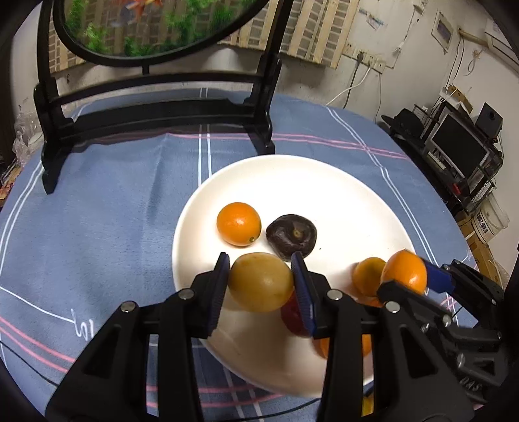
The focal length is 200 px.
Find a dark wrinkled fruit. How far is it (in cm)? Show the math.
Position in the image: (292, 237)
Edge pixels: (280, 216), (305, 257)
Span in pixels = √((305 - 280)² + (257 - 216)²) = 48 px
True span ≈ 4.4 cm
Distance = focal length × true span / span in pixels = 200 × 4.4 / 48 = 18.3 cm
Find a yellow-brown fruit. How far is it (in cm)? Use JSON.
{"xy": [261, 282], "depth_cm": 10.2}
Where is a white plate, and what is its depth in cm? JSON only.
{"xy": [341, 194], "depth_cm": 23.9}
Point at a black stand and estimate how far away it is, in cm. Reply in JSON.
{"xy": [156, 110], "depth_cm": 23.0}
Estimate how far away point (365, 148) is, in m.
0.351
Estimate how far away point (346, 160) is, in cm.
31.2
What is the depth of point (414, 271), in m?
0.087
